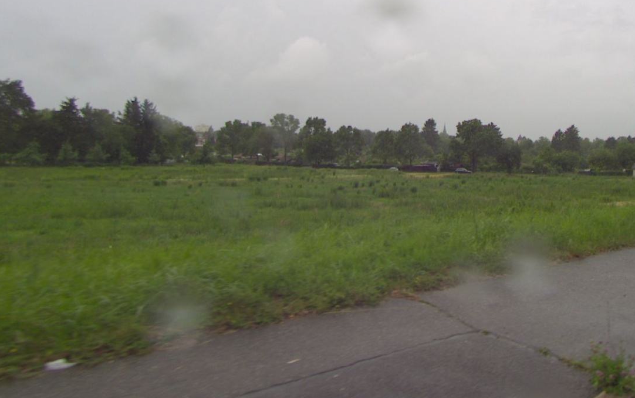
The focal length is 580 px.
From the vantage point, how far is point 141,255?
20687 millimetres

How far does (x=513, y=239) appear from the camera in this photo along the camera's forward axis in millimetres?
7301

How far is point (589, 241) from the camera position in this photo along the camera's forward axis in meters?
7.61

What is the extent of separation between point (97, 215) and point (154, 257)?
1644 cm

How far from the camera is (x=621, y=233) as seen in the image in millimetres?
8394

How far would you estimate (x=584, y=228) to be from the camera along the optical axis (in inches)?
330

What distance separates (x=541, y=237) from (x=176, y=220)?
27578 millimetres

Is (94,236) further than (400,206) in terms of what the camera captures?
No

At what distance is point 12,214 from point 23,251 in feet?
53.7

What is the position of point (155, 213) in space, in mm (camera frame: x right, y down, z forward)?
(-9393, 740, 35192)

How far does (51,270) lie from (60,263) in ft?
7.71

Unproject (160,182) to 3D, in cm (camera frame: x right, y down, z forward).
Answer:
(-1993, -215, 7684)

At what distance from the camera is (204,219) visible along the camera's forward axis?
1253 inches

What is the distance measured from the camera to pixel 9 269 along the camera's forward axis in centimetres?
1680

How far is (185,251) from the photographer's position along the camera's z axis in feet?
73.1

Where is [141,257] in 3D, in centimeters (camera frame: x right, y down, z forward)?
(-594, 187, 2065)

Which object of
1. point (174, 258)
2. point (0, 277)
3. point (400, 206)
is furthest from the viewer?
point (400, 206)

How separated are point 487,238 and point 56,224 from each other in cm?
2689

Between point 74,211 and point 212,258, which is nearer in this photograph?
point 212,258

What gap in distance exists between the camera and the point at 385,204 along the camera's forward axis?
4502 centimetres

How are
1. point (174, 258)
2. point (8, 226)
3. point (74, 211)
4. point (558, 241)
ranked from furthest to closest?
point (74, 211), point (8, 226), point (174, 258), point (558, 241)

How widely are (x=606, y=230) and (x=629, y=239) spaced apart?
0.33 metres
